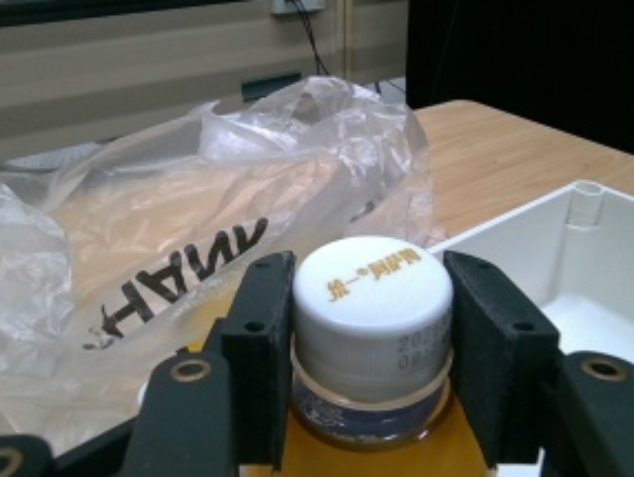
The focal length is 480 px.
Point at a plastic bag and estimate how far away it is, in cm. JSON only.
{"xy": [293, 180], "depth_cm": 30.4}
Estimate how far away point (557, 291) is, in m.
0.332
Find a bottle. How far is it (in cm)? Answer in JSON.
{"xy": [382, 469], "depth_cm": 8.0}
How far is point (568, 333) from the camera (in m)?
0.307
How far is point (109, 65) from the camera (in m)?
1.283
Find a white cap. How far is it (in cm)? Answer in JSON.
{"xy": [373, 289], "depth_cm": 7.9}
